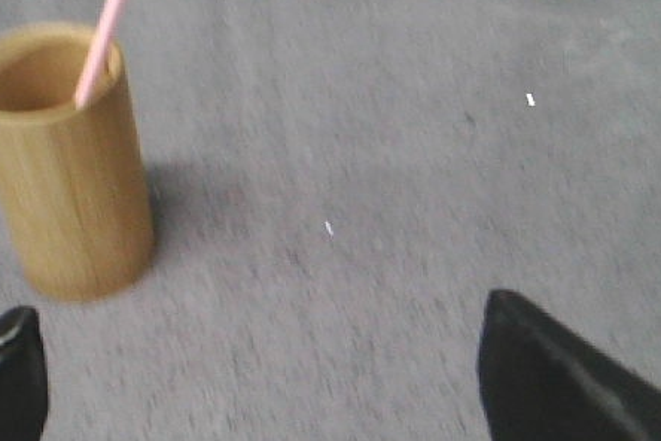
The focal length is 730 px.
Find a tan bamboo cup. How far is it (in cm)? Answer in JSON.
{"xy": [64, 166], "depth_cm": 34.5}
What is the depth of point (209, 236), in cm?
44.9
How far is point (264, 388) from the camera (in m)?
0.367
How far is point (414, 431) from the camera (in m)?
0.348
